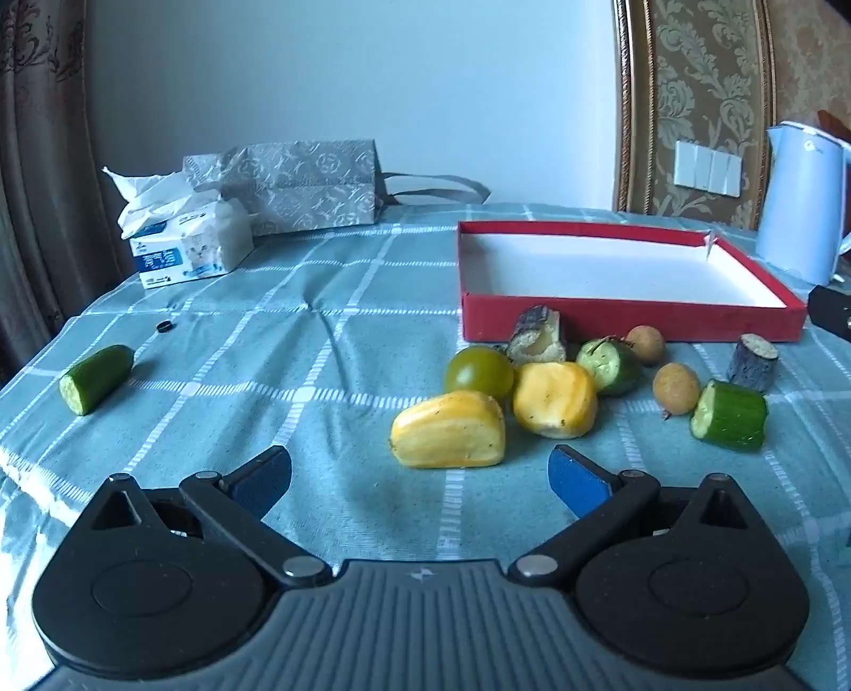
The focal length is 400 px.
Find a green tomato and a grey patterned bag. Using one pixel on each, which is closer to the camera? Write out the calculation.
Green tomato: at (479, 370), depth ≈ 19.4 cm
Grey patterned bag: at (298, 185), depth ≈ 48.2 cm
Comparison: 19.4 < 48.2
Closer: green tomato
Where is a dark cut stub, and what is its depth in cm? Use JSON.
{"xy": [753, 356], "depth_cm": 18.4}
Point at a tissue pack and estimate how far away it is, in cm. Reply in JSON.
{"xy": [184, 241], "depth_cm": 37.3}
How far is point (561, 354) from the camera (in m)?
0.209
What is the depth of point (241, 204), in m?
0.434
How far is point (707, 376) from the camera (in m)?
0.216
